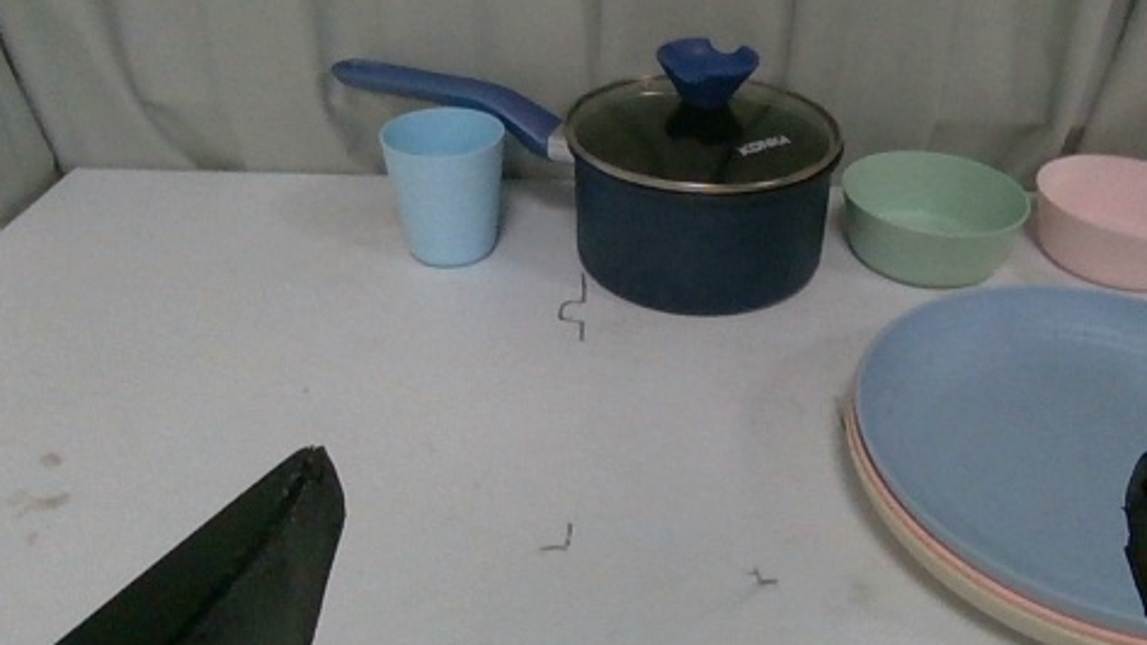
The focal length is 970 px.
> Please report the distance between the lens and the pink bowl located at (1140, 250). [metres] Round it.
I'd say 0.60m.
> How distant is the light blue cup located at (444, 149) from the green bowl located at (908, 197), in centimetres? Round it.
32cm or so.
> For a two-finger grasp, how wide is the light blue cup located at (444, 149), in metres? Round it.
Close to 0.06m.
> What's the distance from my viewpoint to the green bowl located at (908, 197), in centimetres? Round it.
Around 68cm.
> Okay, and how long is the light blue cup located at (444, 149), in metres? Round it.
My estimate is 0.10m.
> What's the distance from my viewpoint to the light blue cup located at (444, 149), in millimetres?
That's 628mm.
